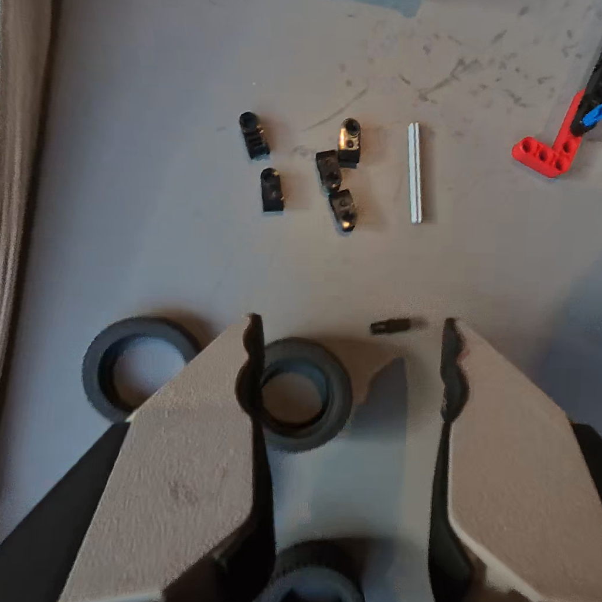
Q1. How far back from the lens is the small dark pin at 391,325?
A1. 19.3 cm.

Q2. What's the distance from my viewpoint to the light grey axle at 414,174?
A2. I'd say 19.7 cm.

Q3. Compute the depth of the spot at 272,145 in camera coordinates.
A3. The camera is 20.0 cm from the spot at 272,145.

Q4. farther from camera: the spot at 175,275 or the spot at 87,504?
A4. The spot at 175,275, by depth.

